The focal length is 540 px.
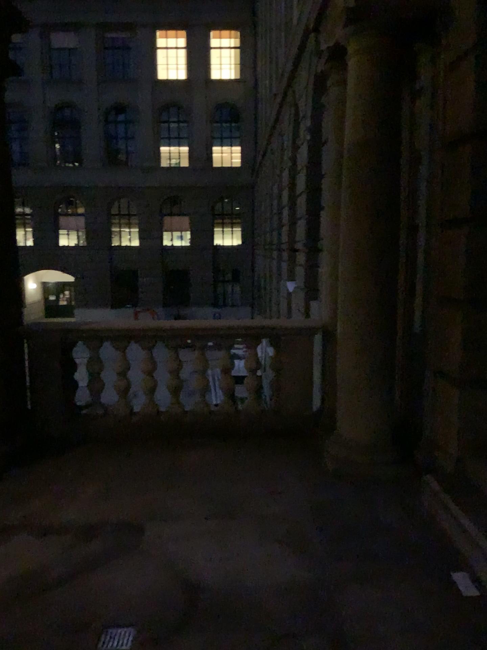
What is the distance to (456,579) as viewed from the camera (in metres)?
2.56

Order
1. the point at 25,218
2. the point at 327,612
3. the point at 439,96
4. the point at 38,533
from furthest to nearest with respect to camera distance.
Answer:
the point at 25,218
the point at 439,96
the point at 38,533
the point at 327,612

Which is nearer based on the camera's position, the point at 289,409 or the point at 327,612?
the point at 327,612

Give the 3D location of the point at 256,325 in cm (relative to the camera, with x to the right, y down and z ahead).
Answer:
(12, 6, 457)

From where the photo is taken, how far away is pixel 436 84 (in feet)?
11.5

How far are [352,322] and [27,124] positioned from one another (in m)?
3.20

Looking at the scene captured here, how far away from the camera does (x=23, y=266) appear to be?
15.0 feet

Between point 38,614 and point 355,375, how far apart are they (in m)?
2.38

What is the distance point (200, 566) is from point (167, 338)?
2199 mm

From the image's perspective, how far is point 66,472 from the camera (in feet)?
12.8

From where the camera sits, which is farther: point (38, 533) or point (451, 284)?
point (451, 284)

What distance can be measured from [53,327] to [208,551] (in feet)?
7.83

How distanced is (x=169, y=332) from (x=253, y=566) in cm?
226

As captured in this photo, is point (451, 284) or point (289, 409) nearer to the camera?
point (451, 284)

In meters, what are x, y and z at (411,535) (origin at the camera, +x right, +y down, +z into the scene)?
(0.95, 1.22, 3.03)

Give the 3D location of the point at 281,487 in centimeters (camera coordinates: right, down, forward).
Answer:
(27, 115, 366)

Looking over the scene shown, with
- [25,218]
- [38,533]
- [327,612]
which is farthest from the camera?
[25,218]

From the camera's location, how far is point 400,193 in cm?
429

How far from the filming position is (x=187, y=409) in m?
4.69

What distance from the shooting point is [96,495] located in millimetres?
3559

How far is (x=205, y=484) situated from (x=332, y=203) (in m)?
2.32

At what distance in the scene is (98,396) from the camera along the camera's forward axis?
15.1ft

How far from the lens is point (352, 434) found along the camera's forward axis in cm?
386
